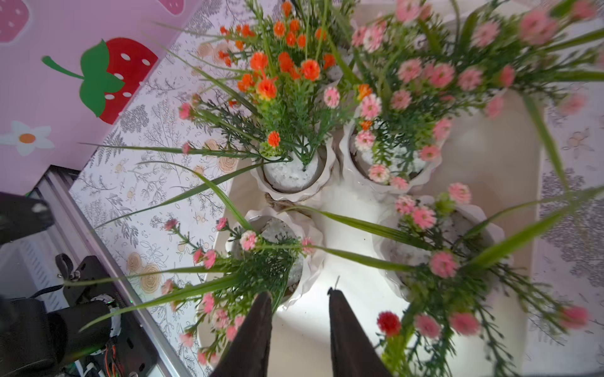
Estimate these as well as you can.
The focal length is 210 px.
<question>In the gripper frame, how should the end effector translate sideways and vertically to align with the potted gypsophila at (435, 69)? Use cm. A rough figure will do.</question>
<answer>7 cm to the right; 9 cm up</answer>
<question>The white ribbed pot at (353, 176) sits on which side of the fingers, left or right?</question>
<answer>right</answer>
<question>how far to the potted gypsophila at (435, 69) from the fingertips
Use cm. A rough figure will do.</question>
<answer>13 cm</answer>
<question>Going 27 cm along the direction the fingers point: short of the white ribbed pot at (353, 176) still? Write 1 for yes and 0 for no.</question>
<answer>0</answer>
